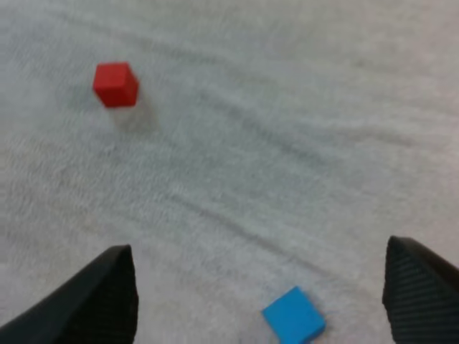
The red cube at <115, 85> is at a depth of 52.6 cm.
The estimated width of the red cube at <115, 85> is 5.8 cm.
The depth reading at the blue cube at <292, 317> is 37.7 cm.
